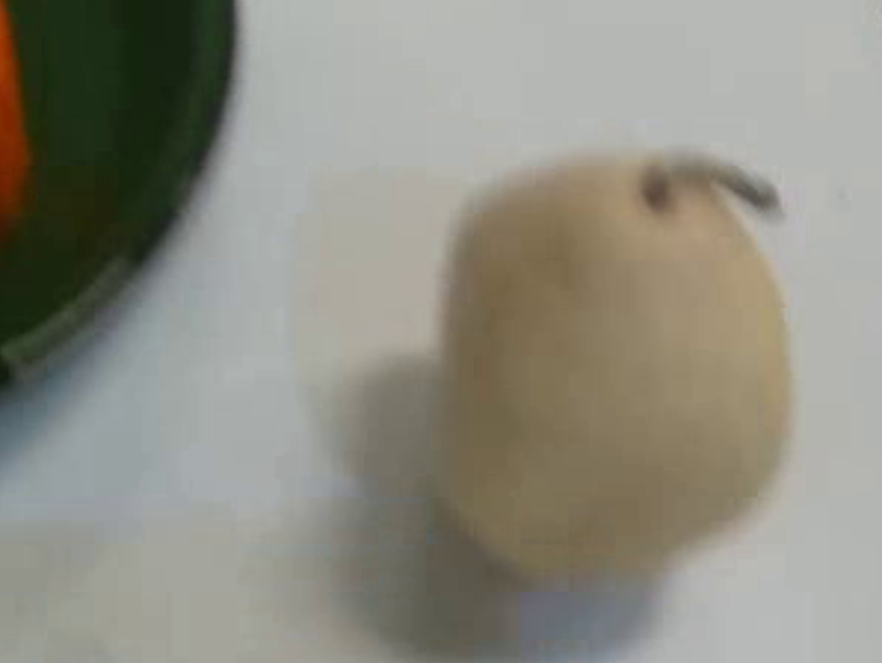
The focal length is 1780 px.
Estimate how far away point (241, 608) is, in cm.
33.9
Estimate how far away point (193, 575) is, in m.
0.339
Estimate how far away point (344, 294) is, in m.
0.378
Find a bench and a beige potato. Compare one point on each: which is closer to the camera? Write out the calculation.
Bench: at (652, 36), depth ≈ 44.1 cm
Beige potato: at (617, 371), depth ≈ 30.1 cm
Compare the depths: 30.1 < 44.1
Answer: beige potato
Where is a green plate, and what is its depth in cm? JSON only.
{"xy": [119, 96], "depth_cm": 36.5}
